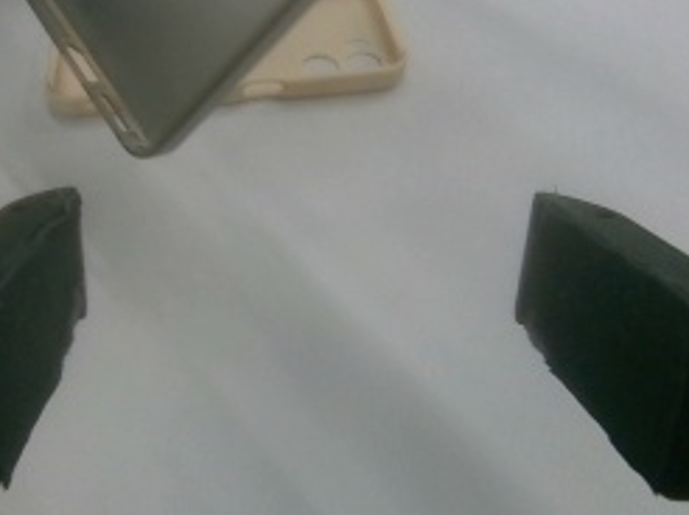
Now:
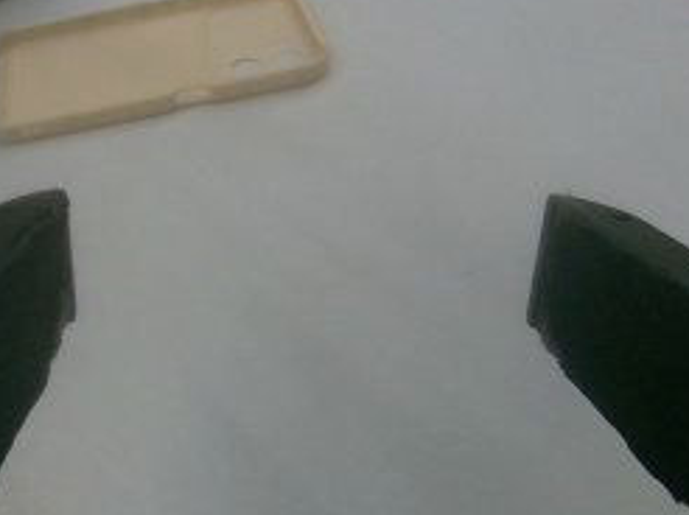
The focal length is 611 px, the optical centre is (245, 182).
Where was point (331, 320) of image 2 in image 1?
[390, 345]
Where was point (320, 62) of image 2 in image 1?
[397, 69]
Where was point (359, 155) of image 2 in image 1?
[430, 173]
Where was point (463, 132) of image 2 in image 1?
[540, 162]
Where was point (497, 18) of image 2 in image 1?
[584, 42]
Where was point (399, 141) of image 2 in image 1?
[472, 163]
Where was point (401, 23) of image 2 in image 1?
[483, 36]
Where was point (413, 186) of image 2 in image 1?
[484, 213]
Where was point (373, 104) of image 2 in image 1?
[448, 121]
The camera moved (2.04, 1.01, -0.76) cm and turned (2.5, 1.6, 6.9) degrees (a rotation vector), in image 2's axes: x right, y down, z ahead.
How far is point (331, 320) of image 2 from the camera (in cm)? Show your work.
In image 1: (390, 345)
Lens distortion: small
Without the rotation = (390, 345) rotated by (-2.5, -1.6, -6.9) degrees = (394, 355)
Parallax in x = 394 − 331 = 63 px
Pixels from centre = 394 − 245 = 149 px
Depth = (focal length × move right − pixels from centre × move ahead) ÷ parallax = (611 × 2.04 − 149 × (-0.76)) ÷ 63 = (1246.44 − (-113.24)) ÷ 63 = 1359.68 ÷ 63 = 21.6 cm
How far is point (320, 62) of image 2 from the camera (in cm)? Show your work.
In image 1: (397, 69)
Lens distortion: small
Without the rotation = (397, 69) rotated by (-2.5, -1.6, -6.9) degrees = (365, 81)
Parallax in x = 365 − 320 = 45 px
Pixels from centre = 365 − 245 = 120 px
Depth = (focal length × move right − pixels from centre × move ahead) ÷ parallax = (611 × 2.04 − 120 × (-0.76)) ÷ 45 = (1246.44 − (-91.2)) ÷ 45 = 1337.64 ÷ 45 = 29.7 cm
